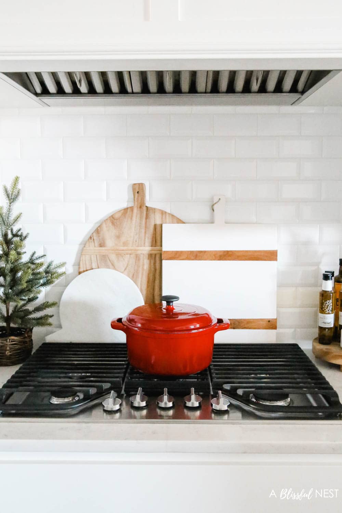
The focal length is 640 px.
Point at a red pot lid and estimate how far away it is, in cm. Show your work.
Pixel: (169, 317)
Edge pixels: (125, 317), (213, 317)
Span in pixels = 213 − 125 = 88 px
Actual span ≈ 25.7 cm
Depth = focal length × actual span / span in pixels = 640 × 25.7 / 88 = 186.9 cm
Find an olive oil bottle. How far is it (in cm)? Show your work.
Pixel: (326, 311)
Edge pixels: (325, 344), (327, 272)
Span in pixels = √((327 − 325)² + (344 − 272)²) = 72 px
Actual span ≈ 23.6 cm
Depth = focal length × actual span / span in pixels = 640 × 23.6 / 72 = 209.8 cm
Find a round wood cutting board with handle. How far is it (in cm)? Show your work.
Pixel: (131, 244)
Edge pixels: (139, 183), (144, 300)
Span in pixels = √((144 − 139)² + (300 − 183)²) = 117 px
Actual span ≈ 40.8 cm
Depth = focal length × actual span / span in pixels = 640 × 40.8 / 117 = 223.2 cm
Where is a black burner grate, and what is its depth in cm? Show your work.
Pixel: (264, 367)
Edge pixels: (211, 363), (323, 375)
Span in pixels = √((323 − 211)² + (375 − 363)²) = 113 px
Actual span ≈ 33.9 cm
Depth = focal length × actual span / span in pixels = 640 × 33.9 / 113 = 192.0 cm
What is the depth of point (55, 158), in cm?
220.9
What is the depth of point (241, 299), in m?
2.183
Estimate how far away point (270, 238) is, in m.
2.171
